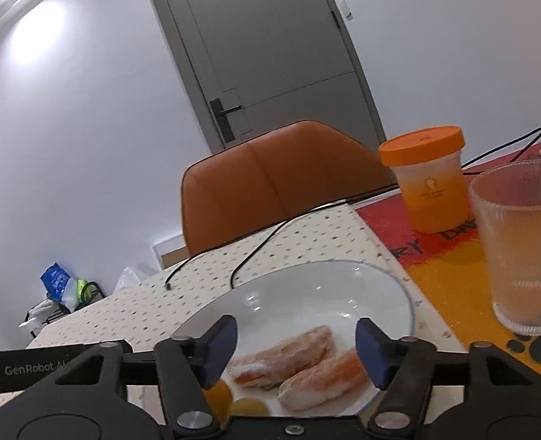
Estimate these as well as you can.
What distance is there between the point at (339, 177) and the point at (89, 224)?
a) 0.79 meters b) 1.58 meters
b
Is the camera more than 0.093 meters away from the point at (520, 335)?
a) No b) Yes
b
Say whether the point at (76, 199) is located less than 4.2 meters from the camera that shot this.
a) No b) Yes
b
I'm wondering how far the point at (520, 335) is from the point at (511, 340). [m] Round it.
0.01 meters
How far do you reckon the point at (199, 165) is from the point at (76, 199)?
a) 1.39 meters b) 0.73 meters
a
